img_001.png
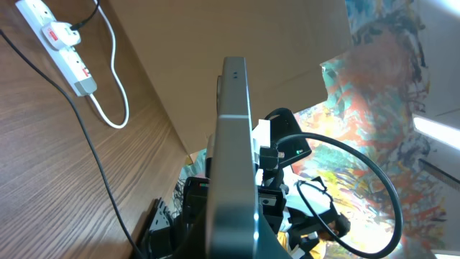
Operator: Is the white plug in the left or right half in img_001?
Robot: left
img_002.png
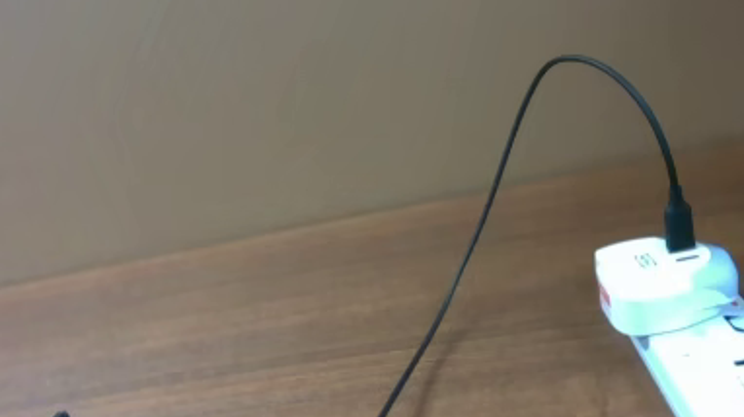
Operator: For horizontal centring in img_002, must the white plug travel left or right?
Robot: left
